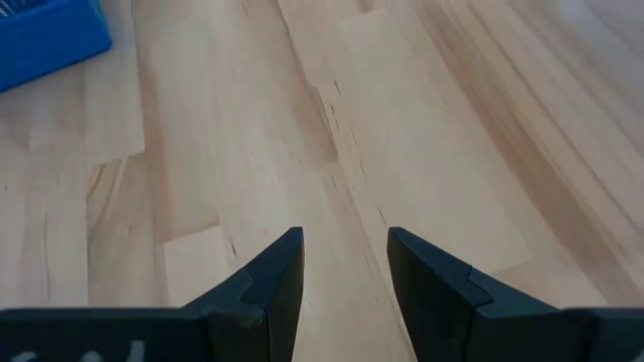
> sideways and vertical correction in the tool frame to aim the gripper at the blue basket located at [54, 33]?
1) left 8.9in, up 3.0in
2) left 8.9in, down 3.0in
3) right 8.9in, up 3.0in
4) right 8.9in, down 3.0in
1
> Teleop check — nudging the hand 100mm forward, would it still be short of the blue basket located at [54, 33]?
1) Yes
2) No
1
